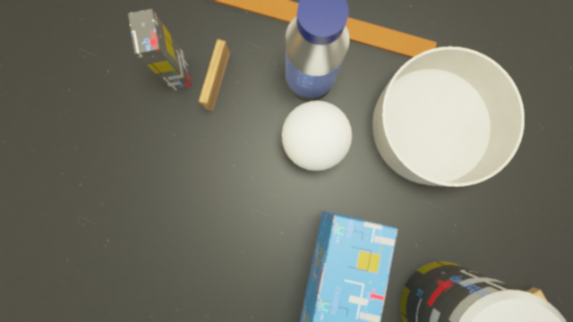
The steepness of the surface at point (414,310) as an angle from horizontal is 90 deg.
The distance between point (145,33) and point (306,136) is 13.2 cm.
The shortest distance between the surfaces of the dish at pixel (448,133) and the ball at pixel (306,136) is 2.3 cm.
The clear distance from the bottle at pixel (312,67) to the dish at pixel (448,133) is 4.1 cm.
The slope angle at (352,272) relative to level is 0 deg.
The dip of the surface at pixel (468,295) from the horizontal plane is 90 deg.
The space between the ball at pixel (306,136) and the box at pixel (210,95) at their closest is 6.7 cm.
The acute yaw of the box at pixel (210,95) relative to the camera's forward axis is 15 deg.
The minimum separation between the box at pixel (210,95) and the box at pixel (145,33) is 1.8 cm.
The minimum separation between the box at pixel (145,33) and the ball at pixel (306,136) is 9.2 cm.
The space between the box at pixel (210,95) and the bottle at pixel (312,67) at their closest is 5.4 cm.
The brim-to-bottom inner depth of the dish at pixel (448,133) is 4.3 cm.
